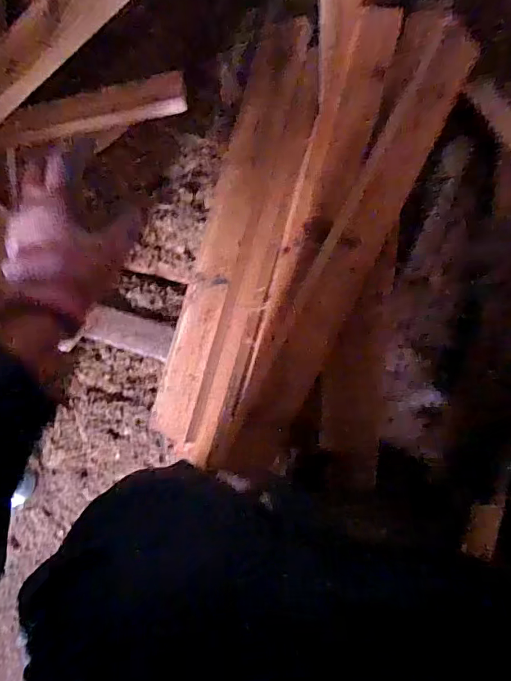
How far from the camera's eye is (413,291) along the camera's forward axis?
51.9 cm

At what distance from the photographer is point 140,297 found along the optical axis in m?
0.543

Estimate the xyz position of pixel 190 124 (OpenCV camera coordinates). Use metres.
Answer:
(-0.083, -0.271, 0.546)

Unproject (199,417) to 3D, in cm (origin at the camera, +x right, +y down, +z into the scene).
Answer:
(-6.3, 8.1, 48.2)

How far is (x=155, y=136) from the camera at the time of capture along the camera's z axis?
0.555 meters

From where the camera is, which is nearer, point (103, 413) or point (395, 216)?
point (395, 216)

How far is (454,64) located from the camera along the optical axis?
1.446 ft

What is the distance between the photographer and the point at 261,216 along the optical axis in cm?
49.5

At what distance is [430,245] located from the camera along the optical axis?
20.09 inches

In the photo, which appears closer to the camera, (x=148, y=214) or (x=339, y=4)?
(x=339, y=4)

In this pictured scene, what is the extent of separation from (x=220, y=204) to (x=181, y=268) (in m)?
0.094

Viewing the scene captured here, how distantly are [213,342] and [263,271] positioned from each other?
95 mm

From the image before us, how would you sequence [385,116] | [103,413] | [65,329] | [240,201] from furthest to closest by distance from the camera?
[103,413], [240,201], [385,116], [65,329]

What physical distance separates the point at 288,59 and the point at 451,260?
295 mm

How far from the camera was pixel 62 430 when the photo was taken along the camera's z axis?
57.7 centimetres

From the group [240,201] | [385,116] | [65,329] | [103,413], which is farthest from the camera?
[103,413]

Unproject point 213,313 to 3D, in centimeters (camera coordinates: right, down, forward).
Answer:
(-4.8, -3.3, 48.8)

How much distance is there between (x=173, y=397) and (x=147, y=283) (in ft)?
0.495

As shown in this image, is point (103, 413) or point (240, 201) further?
point (103, 413)

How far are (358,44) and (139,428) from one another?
0.495m

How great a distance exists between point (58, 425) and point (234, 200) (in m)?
0.365

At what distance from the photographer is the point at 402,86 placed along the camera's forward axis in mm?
435

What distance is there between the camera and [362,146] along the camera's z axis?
1.430 ft
